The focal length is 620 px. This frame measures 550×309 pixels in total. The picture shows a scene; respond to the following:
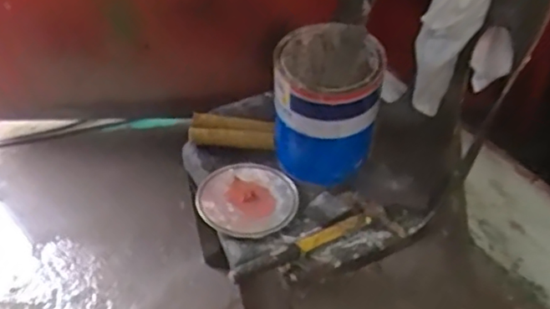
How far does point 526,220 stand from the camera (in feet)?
3.687

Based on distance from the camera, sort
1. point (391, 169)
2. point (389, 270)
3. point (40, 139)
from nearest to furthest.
point (391, 169) → point (389, 270) → point (40, 139)

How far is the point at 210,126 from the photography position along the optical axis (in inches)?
41.47

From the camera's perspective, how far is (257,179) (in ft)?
3.306

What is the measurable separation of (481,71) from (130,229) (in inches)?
33.86

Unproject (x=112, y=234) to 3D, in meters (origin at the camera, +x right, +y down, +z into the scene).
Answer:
(-0.387, 0.189, 1.464)

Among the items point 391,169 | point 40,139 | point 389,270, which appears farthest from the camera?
point 40,139

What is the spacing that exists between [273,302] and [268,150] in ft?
0.819

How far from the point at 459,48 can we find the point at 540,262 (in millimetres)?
463

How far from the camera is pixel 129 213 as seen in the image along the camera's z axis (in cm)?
149.2

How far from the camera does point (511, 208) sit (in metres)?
1.137

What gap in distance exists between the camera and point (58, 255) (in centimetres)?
141.1

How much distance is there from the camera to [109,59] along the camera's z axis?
1.480 metres

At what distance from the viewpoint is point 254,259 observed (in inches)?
33.83

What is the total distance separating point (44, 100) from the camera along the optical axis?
62.77 inches

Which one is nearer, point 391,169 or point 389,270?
point 391,169

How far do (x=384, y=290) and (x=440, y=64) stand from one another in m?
0.510

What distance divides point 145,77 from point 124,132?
20.6cm

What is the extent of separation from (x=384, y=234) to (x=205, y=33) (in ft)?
2.435

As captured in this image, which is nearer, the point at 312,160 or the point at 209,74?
the point at 312,160

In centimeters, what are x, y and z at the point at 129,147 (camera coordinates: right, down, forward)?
(-37.3, -1.7, 158.5)

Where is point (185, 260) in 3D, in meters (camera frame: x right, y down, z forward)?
(-0.206, 0.244, 1.412)

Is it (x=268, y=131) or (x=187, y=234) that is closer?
(x=268, y=131)
